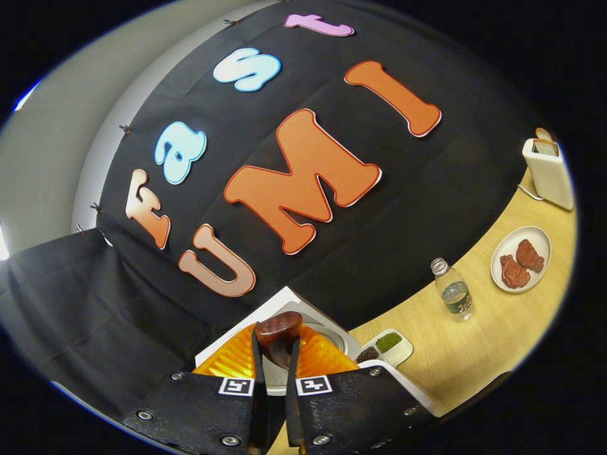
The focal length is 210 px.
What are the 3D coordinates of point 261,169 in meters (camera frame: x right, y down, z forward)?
(-0.114, -0.187, 0.537)

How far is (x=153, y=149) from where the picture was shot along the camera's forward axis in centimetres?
56.0

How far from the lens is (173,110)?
502 mm

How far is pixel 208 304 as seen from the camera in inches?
25.87

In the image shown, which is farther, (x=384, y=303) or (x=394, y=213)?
(x=384, y=303)

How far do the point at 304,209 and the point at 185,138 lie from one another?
48.7 cm

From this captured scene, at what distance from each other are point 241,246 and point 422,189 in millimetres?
567

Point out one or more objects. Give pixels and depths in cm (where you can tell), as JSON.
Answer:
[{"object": "water bottle", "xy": [453, 290]}, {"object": "little two-part dish", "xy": [387, 346], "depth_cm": 44.2}, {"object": "white toaster", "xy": [548, 170]}]

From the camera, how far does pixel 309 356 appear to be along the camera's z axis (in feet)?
0.299

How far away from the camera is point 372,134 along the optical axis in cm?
45.8

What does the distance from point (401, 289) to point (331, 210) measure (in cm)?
36.8

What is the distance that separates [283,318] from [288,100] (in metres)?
0.580

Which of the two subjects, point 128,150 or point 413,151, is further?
point 128,150

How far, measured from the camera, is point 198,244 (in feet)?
2.049

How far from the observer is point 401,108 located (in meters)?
0.414

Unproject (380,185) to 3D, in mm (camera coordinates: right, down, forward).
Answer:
(208, -125, 500)

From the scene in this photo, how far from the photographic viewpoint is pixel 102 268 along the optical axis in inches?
25.15

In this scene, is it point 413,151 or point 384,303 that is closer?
point 413,151
